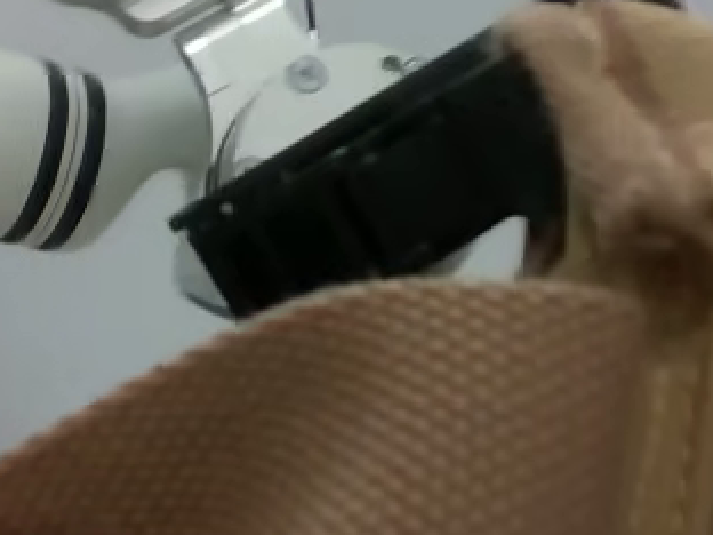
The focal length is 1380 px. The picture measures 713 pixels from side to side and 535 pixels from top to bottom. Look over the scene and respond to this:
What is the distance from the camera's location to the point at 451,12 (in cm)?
76.9

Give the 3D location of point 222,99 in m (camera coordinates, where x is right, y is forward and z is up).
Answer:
(-0.030, 0.306, 0.037)

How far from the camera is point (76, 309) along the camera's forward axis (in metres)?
0.778

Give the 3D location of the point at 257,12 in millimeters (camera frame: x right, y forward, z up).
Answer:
(-22, 312, 58)

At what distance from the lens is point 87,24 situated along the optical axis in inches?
29.25

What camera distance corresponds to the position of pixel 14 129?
1.312 ft

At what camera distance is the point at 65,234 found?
1.391 feet

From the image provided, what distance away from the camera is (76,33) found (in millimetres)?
744

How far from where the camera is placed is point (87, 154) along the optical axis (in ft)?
1.348

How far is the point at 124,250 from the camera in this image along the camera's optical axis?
0.772 meters

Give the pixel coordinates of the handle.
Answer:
(339,499)
